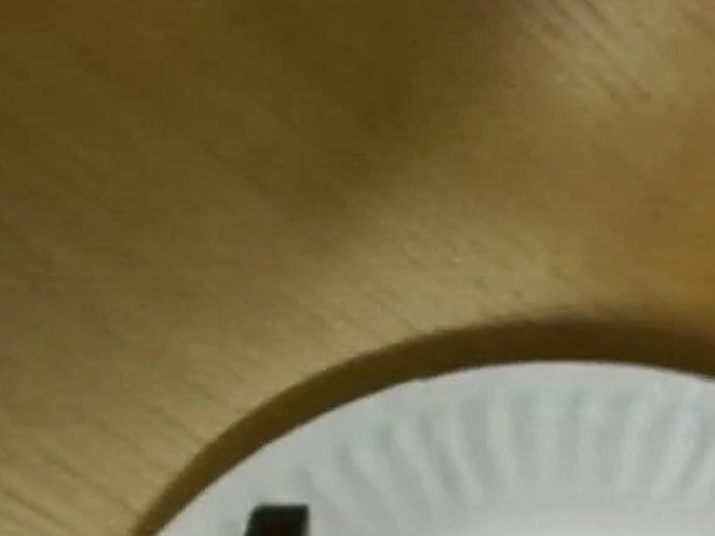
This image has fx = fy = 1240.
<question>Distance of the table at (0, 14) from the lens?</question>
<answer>Approx. 23.3 cm.</answer>
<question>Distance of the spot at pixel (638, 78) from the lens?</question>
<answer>Approx. 23.2 cm.</answer>
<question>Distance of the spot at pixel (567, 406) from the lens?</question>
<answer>Approx. 24.0 cm.</answer>
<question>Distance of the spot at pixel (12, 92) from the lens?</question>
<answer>Approx. 23.6 cm.</answer>
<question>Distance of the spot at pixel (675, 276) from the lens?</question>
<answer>Approx. 24.2 cm.</answer>
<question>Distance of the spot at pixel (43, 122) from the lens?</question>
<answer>Approx. 23.8 cm.</answer>
